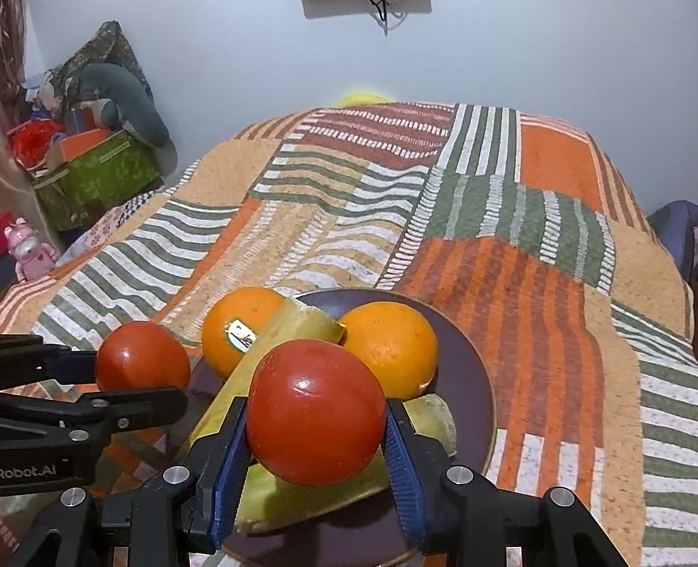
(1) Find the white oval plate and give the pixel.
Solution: not in frame
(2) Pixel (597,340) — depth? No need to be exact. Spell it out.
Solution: two hundred eighteen millimetres
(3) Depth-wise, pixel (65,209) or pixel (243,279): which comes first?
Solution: pixel (243,279)
